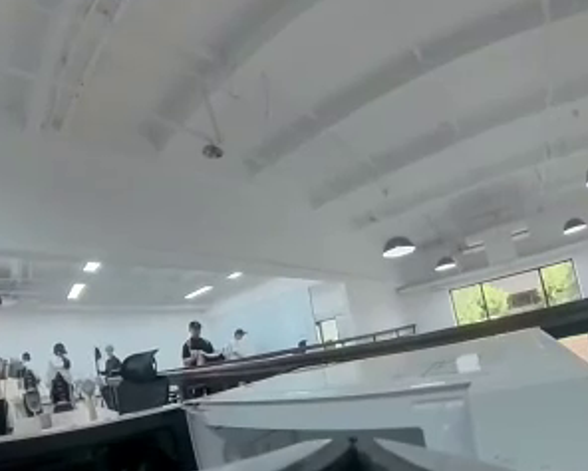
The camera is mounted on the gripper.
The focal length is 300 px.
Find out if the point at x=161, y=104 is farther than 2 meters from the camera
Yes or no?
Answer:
yes
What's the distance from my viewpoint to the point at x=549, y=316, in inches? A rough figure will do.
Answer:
21 inches
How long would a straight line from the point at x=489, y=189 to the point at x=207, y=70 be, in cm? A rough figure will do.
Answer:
497 centimeters
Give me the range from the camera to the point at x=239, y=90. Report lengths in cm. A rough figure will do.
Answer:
325 centimeters
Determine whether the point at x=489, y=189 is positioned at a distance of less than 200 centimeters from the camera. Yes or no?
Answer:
no
